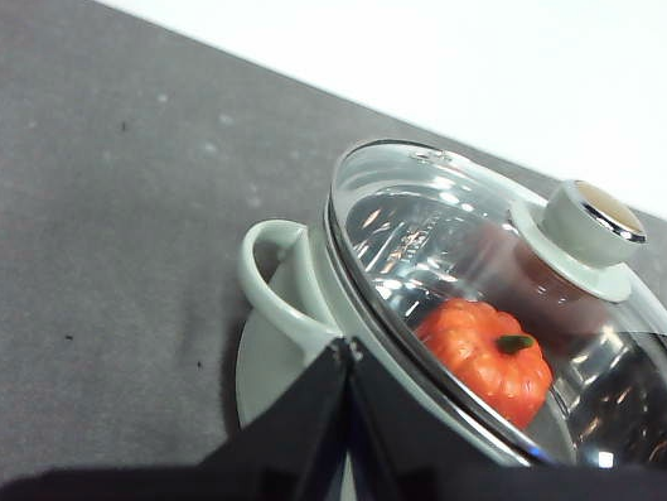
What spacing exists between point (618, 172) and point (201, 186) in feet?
2.73

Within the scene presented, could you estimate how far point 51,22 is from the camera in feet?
1.94

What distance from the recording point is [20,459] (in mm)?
262

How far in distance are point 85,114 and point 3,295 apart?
22.2 centimetres

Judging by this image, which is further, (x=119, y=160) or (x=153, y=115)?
(x=153, y=115)

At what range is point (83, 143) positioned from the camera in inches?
18.09

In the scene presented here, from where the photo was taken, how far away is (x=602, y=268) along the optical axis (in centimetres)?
26.5

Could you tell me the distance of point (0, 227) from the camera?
35.6 centimetres

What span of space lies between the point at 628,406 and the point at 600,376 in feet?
0.08

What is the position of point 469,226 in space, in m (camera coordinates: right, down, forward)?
(0.092, -0.016, 0.386)

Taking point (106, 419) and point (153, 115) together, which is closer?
point (106, 419)

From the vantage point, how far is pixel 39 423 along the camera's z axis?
278 millimetres

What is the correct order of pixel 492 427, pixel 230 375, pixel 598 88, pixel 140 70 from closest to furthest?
1. pixel 492 427
2. pixel 230 375
3. pixel 140 70
4. pixel 598 88

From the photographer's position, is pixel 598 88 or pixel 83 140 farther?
pixel 598 88

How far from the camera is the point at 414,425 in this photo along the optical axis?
0.09 meters

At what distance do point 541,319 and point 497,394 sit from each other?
78mm

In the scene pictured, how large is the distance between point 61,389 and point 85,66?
0.37 m

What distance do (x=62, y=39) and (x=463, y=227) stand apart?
0.45 m

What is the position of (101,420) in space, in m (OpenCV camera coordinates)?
(-0.116, 0.085, 0.292)

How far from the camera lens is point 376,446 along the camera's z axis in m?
0.09

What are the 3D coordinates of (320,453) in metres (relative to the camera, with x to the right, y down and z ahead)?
(-0.002, 0.032, 0.091)

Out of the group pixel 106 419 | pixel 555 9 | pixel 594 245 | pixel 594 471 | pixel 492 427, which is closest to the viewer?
pixel 594 471

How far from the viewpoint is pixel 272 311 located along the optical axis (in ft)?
0.75
